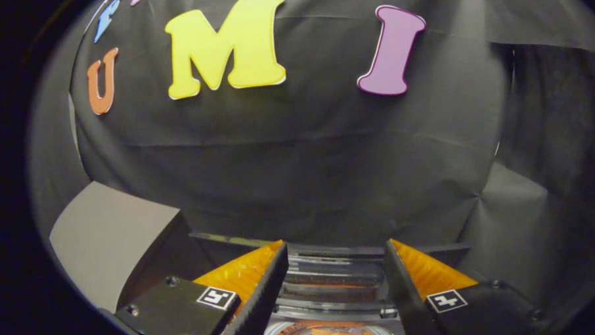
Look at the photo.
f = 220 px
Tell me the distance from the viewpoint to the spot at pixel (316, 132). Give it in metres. 0.562 metres
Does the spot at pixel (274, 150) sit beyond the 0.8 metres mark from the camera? Nope
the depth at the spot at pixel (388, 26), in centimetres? 38.4 centimetres
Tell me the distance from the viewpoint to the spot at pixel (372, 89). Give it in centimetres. 48.6 centimetres
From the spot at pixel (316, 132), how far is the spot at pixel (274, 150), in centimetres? 13.2 centimetres
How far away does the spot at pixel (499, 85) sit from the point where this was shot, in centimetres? 36.8 centimetres
